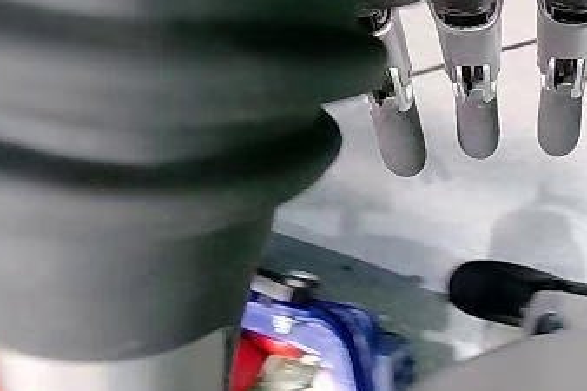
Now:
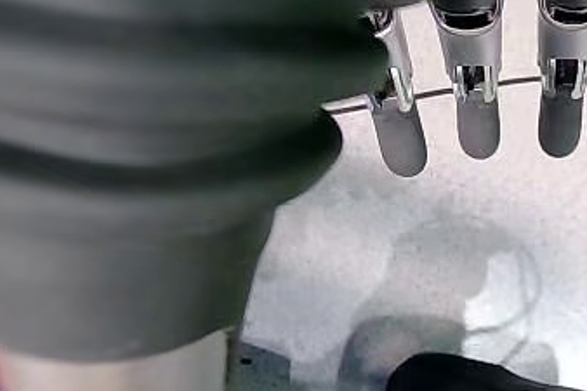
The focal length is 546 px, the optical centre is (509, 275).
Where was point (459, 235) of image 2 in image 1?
[498, 167]
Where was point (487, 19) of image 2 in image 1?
on the gripper
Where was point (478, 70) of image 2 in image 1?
on the gripper
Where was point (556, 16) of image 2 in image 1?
on the gripper
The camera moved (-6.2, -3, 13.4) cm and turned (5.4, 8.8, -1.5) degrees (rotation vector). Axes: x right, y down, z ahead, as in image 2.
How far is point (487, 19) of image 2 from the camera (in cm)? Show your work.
In image 1: it moves with the camera, so can't triangulate
Depth ≈ 14.9 cm
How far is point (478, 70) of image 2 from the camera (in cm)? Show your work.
In image 1: it moves with the camera, so can't triangulate
Depth ≈ 17.0 cm
